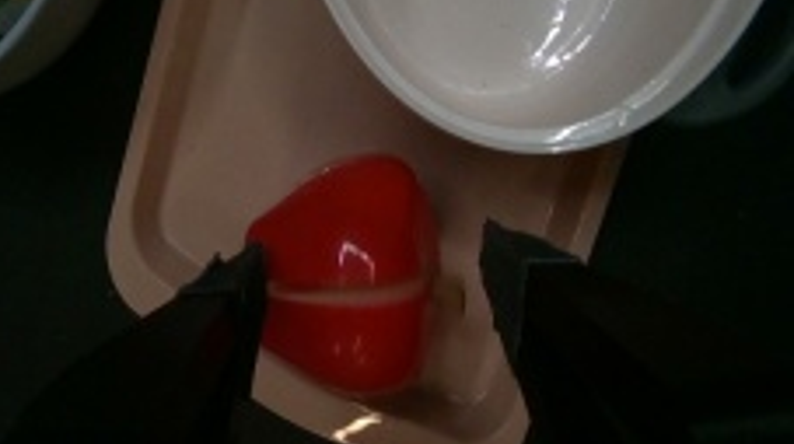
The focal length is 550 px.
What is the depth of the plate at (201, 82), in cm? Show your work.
Real size ≈ 15.4 cm
Edges: (152, 52), (607, 203)
Size in the image = √((607 - 152)² + (203 - 52)²) = 479 px
Distance from the camera = focal length · real size / size in the image = 550 · 15.4 / 479 = 17.7 cm
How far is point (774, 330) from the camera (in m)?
0.181
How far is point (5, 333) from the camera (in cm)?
20.9
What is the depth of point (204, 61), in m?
0.192
